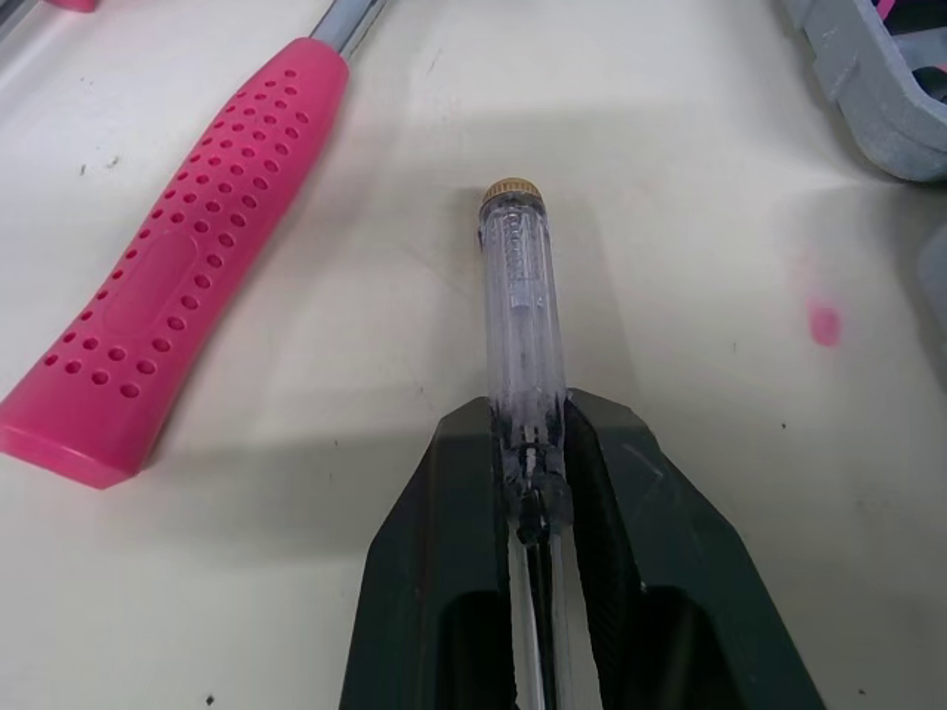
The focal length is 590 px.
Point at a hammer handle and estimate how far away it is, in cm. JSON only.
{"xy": [178, 266], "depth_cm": 10.6}
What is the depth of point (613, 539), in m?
0.065
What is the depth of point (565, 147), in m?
0.129
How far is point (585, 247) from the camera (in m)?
0.119
